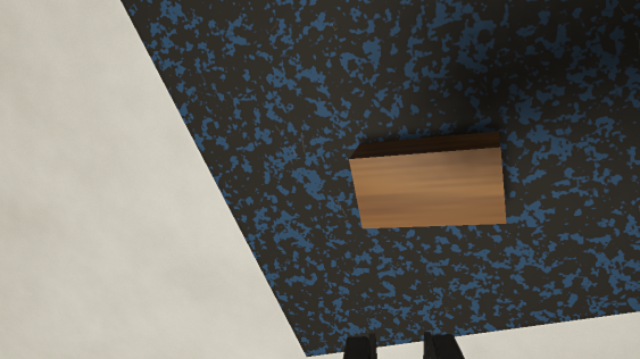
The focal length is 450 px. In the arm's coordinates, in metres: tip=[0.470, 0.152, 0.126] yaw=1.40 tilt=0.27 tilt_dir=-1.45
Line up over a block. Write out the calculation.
Block: at (430, 182)
Spot straight below the gripper: (434, 181)
Offset right in the image ~ -0.002 m
Offset up in the image ~ 0.000 m
Image right, in the arm's axes = (cos(yaw), sin(yaw)) = (cos(1.40), sin(1.40)) = (0.170, 0.985)
Image up, in the arm's axes = (-sin(yaw), cos(yaw)) = (-0.985, 0.170)
Move = offset right * image right + offset up * image up = -0.002 * (0.170, 0.985) + 0.000 * (-0.985, 0.170) = (0.000, -0.002) m
New position = tip + move = (0.470, 0.152) + (0.000, -0.002) = (0.470, 0.150) m
Length of the move = sqrt(0.000**2 + (-0.002)**2) = 0.002 m
Lined up before the move (within 0.02 m)? 0.002 < 0.02, so yes
